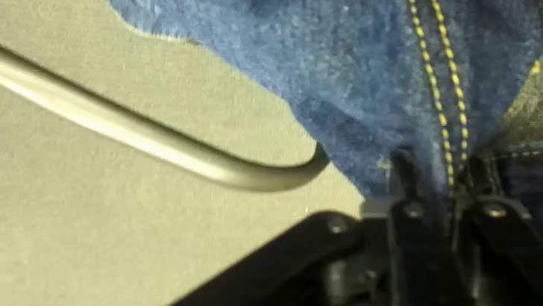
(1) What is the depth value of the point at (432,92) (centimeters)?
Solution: 14 centimeters
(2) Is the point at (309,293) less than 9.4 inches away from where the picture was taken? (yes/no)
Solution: Yes
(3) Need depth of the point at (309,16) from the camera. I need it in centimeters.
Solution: 15 centimeters
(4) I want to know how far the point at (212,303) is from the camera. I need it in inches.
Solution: 4 inches
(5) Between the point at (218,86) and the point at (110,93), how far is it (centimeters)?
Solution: 25 centimeters
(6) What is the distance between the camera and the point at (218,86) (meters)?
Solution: 1.24 meters
